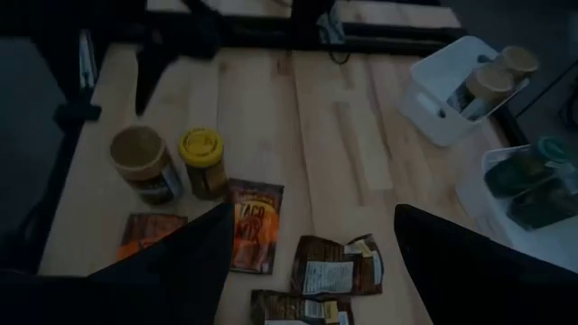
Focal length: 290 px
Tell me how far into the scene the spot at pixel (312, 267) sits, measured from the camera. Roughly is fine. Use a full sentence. The spot at pixel (312, 267) lies at roughly 365 mm from the camera.
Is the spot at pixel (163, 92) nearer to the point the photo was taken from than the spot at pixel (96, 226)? No
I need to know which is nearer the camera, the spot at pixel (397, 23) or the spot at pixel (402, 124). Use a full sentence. Between the spot at pixel (402, 124) and the spot at pixel (397, 23), the nearer to the camera turns out to be the spot at pixel (402, 124).
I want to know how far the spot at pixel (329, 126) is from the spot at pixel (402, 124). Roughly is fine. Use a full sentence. distance from the spot at pixel (329, 126) to the spot at pixel (402, 124) is roughly 137 mm
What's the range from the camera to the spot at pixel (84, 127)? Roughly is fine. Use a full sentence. Relative to the camera, the spot at pixel (84, 127) sits at a depth of 442 mm.
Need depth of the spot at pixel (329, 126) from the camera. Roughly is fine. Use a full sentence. The z-distance from the camera to the spot at pixel (329, 126) is 501 mm.
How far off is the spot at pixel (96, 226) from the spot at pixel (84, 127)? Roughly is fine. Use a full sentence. The distance of the spot at pixel (84, 127) from the spot at pixel (96, 226) is about 164 mm.
